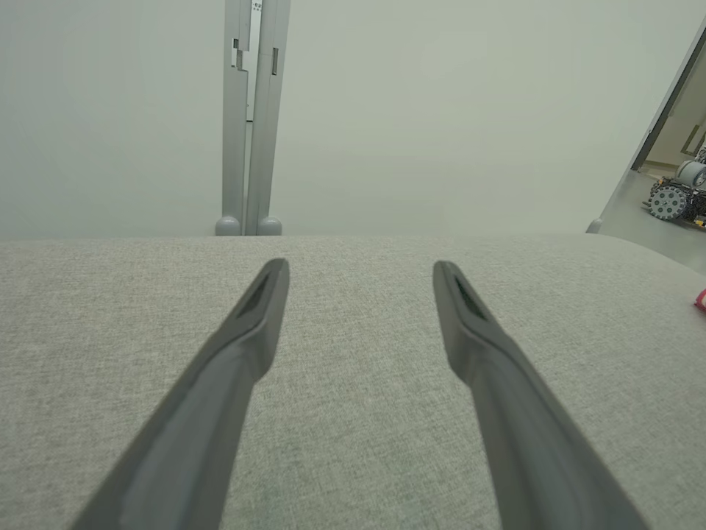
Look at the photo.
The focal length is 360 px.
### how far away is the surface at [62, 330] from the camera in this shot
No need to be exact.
17 centimetres

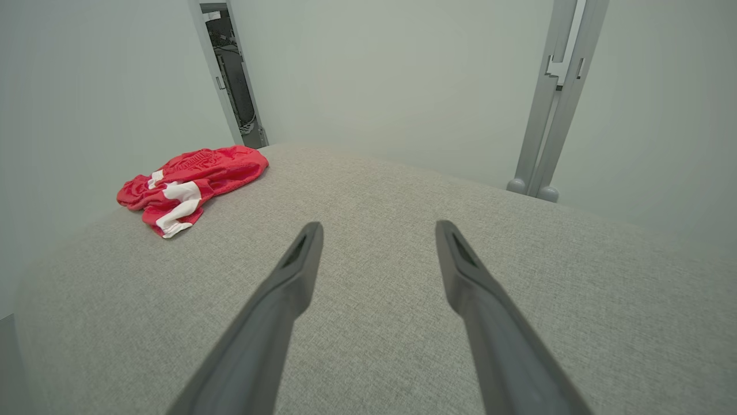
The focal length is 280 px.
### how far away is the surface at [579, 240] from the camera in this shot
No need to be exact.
29 centimetres

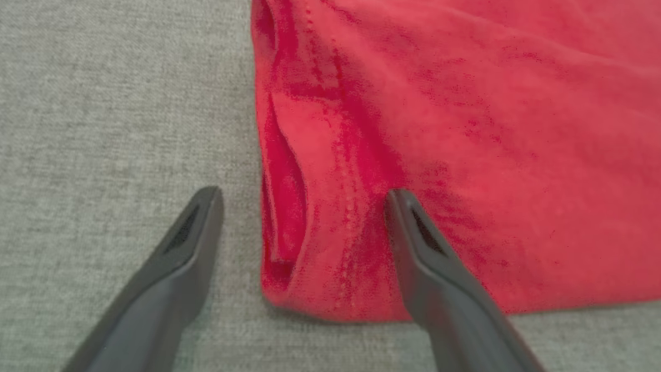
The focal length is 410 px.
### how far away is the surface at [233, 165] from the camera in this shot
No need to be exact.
11 centimetres

